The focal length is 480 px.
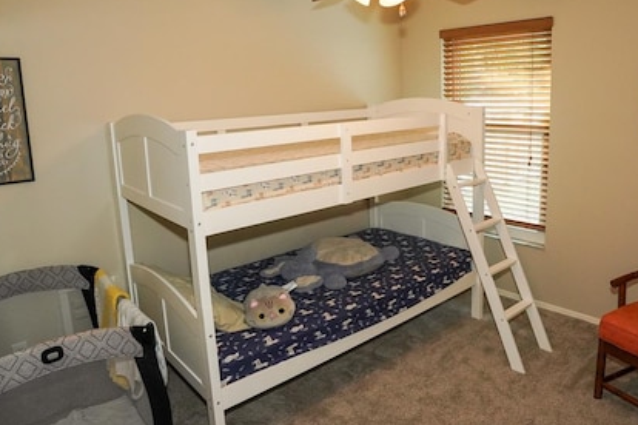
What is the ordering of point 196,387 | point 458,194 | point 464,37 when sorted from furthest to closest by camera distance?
point 464,37, point 458,194, point 196,387

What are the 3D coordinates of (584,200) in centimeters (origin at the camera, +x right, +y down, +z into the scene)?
(181, -8, 316)

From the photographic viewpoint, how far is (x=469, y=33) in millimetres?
3529

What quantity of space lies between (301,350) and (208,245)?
1.16m

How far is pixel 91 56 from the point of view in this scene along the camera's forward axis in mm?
2688

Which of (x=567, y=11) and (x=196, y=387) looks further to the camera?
(x=567, y=11)

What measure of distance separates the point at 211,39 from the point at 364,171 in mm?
1383

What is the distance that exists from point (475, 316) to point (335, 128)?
1899mm

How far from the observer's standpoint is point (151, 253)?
3155mm

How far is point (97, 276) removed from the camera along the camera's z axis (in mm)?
2684

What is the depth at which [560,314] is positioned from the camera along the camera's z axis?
3.45 m

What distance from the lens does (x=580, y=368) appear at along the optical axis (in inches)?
111

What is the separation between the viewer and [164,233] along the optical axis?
10.4ft

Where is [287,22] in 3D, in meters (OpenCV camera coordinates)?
(-0.22, -1.37, 3.40)

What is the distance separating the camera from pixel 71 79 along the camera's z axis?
2.66 metres

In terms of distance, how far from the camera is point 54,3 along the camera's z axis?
2538 millimetres

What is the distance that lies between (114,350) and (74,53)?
1.59 m

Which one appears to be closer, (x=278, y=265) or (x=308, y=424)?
(x=308, y=424)

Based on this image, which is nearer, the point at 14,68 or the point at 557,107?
the point at 14,68

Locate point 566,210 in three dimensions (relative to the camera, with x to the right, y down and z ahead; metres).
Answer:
(1.74, -0.02, 3.28)

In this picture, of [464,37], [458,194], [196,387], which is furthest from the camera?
[464,37]

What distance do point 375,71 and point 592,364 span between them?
8.70 ft

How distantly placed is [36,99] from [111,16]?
0.60m
